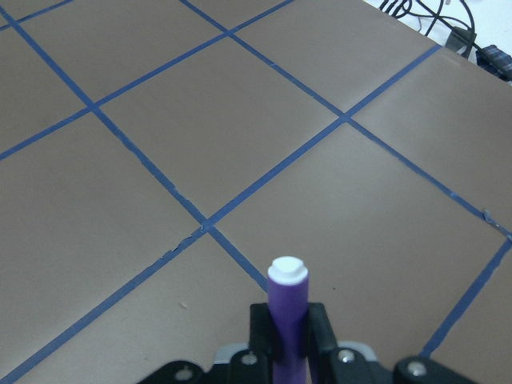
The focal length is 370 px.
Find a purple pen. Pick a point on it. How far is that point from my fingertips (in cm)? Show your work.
Where the fingertips would meet: at (286, 326), depth: about 16.0 cm
Purple pen: at (286, 272), depth: about 14.3 cm
Forward = object depth - fingertip depth = 14.3 - 16.0 = -1.7 cm
Right of the fingertips: about -0.1 cm
Down from the fingertips: about -2.7 cm
Distance = sqrt(forward^2 + right^2 + down^2) = sqrt((-1.7)^2 + (-0.1)^2 + (-2.7)^2) = 3.2 cm
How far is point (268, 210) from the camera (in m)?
0.426
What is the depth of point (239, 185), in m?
0.441
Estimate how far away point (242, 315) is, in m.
0.362
